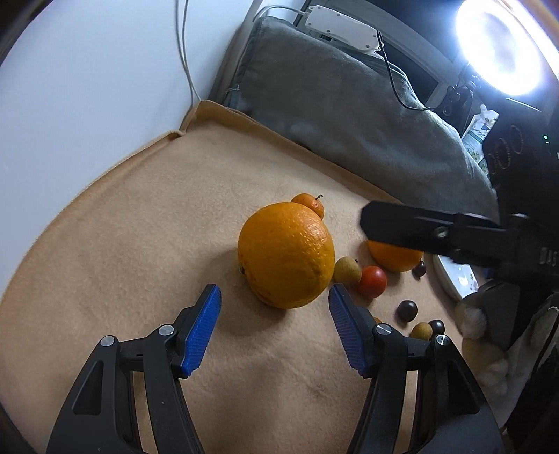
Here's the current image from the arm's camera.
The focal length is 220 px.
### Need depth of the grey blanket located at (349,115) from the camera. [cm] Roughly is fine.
27

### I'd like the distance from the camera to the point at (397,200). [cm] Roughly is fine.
34

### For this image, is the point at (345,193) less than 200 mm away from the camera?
No

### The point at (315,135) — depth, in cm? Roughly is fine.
30

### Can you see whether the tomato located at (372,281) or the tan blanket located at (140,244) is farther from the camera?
tomato

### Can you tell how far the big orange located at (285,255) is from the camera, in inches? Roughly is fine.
5

